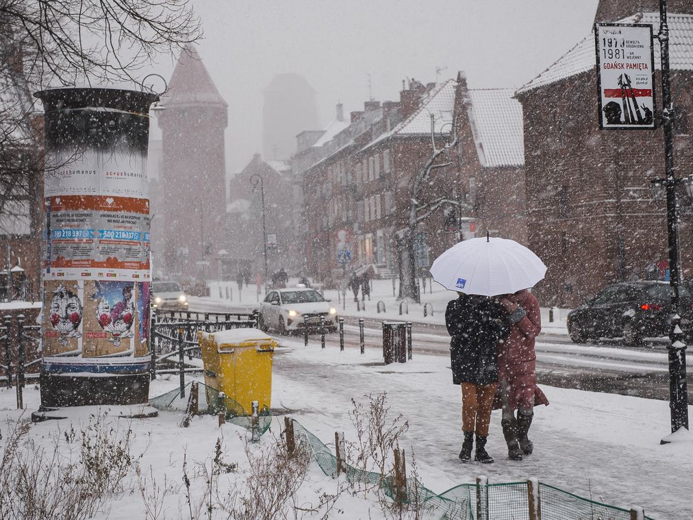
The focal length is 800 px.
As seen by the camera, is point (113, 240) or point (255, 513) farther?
point (113, 240)

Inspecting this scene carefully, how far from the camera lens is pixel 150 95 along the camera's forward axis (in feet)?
34.6

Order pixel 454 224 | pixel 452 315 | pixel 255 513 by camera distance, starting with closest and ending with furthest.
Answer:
1. pixel 255 513
2. pixel 452 315
3. pixel 454 224

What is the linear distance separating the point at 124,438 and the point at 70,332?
2203mm

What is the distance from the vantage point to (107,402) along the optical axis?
1035 centimetres

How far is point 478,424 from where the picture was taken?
25.6ft

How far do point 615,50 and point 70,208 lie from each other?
22.7 ft

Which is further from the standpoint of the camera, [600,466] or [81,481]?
[600,466]

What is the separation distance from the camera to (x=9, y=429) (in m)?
8.79

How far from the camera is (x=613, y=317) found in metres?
21.5

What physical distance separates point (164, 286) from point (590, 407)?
3311 cm

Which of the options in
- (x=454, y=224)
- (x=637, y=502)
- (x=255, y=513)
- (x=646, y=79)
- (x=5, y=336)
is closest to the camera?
(x=255, y=513)

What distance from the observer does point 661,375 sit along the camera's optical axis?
1427 cm

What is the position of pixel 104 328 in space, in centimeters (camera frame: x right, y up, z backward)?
(-312, -88, -1037)

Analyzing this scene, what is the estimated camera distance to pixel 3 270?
36652 mm

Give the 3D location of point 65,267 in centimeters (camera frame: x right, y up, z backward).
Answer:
(-359, -10, -1030)

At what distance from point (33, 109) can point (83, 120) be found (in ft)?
23.4

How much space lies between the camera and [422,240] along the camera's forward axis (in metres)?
59.0

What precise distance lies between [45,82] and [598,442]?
1274cm

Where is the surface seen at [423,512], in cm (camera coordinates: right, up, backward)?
(57, -185, -587)

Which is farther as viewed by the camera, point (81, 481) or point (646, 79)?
point (646, 79)

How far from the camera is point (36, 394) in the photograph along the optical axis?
42.7 ft

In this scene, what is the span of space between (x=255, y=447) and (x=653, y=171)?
31.0 m
